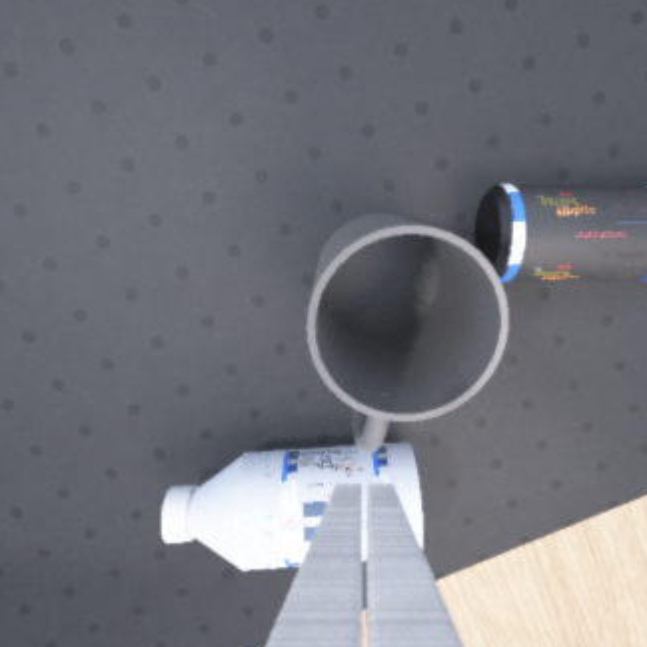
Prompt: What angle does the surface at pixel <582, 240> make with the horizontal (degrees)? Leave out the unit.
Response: 3

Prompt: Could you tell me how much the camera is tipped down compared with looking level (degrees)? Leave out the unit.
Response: 74

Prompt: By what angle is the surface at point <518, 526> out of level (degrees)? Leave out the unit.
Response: 0

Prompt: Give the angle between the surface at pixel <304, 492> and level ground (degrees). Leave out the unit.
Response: 47

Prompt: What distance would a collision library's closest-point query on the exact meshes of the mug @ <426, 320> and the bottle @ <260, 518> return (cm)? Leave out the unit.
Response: 2.8

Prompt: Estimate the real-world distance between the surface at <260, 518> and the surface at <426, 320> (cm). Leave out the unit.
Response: 14.2

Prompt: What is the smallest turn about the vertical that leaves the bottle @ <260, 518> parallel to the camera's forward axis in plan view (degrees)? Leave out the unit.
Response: 83

